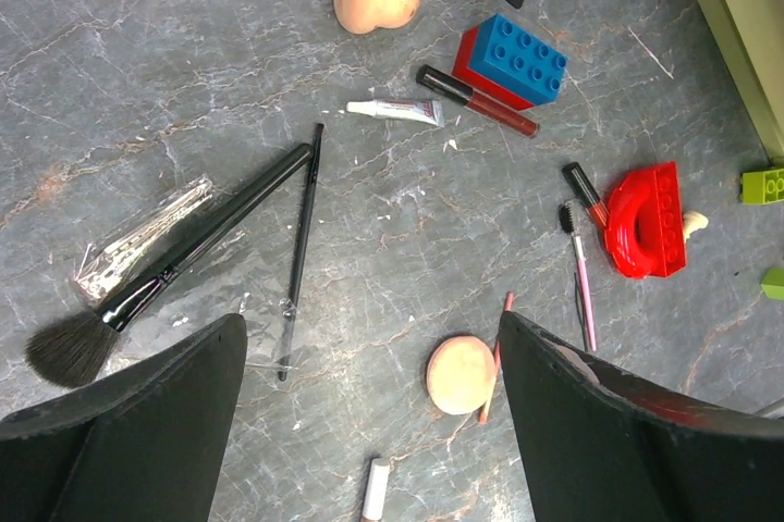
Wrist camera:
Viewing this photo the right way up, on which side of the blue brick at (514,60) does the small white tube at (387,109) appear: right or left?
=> left
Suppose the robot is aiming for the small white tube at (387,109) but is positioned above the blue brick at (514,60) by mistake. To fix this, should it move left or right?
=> left
